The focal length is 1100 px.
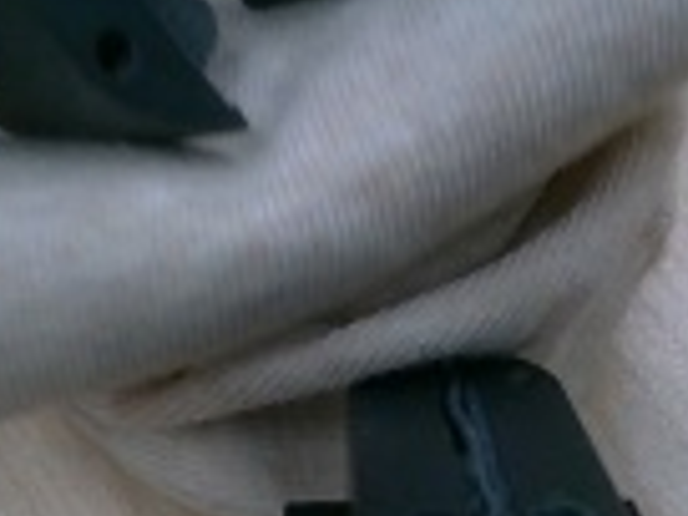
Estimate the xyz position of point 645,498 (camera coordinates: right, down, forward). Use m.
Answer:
(0.030, 0.024, 0.109)

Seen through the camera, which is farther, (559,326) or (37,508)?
(37,508)

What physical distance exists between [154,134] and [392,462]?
0.029 meters

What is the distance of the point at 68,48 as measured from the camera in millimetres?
75

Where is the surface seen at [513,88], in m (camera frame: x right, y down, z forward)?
(0.012, -0.012, 0.079)

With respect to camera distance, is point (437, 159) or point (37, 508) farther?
point (37, 508)

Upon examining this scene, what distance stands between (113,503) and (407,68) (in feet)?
0.190

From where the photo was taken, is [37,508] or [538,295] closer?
[538,295]

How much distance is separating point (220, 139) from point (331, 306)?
0.015 meters

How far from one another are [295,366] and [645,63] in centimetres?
3.3

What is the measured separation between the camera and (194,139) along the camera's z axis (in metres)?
0.081

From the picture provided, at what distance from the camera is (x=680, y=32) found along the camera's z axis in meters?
0.079

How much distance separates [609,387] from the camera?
0.115m

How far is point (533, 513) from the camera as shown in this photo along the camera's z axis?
0.062m

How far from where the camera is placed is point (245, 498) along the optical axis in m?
0.097

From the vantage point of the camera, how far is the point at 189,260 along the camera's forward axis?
3.07 inches

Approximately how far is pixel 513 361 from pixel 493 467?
0.014 m

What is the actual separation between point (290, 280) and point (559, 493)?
2.5 centimetres

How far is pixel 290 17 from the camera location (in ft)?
0.305

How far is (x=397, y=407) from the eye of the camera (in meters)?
0.076

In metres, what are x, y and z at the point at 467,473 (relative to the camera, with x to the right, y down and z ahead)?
(0.008, 0.014, 0.069)
